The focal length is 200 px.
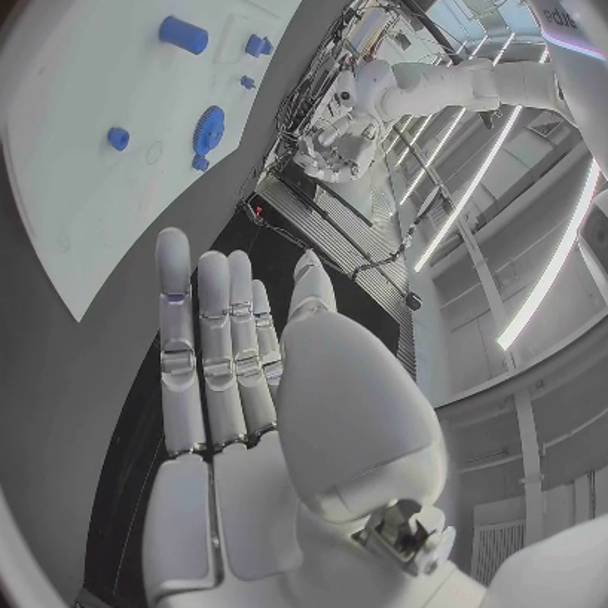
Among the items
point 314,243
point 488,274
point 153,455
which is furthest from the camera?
point 488,274

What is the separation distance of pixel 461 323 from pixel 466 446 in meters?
1.35

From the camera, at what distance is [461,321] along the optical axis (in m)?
2.22

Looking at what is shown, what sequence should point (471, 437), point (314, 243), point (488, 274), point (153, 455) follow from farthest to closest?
point (488, 274) → point (471, 437) → point (314, 243) → point (153, 455)

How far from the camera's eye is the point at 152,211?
0.22 m

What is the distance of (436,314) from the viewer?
243.8 cm

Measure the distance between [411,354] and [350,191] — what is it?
1458 mm

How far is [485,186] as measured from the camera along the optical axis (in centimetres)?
220.1

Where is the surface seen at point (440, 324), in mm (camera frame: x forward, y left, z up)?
(2381, -1896, -226)

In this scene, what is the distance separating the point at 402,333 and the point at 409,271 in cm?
106.7

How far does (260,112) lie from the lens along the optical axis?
1.327ft

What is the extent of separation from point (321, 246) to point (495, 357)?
2250 mm

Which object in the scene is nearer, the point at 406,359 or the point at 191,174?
the point at 191,174

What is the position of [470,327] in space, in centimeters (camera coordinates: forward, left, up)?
(206.8, -218.4, -24.1)

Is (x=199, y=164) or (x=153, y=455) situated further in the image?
(x=153, y=455)

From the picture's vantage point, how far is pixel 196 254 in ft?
1.79

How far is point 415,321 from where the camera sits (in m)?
2.02

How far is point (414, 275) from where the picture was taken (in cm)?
248.9

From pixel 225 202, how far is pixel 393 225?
262.0 centimetres

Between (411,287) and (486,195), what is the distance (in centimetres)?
198.3

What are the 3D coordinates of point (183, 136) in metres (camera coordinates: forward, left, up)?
(0.200, 0.157, 0.173)

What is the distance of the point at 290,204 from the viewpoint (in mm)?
1138

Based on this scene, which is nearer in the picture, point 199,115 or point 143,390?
point 199,115
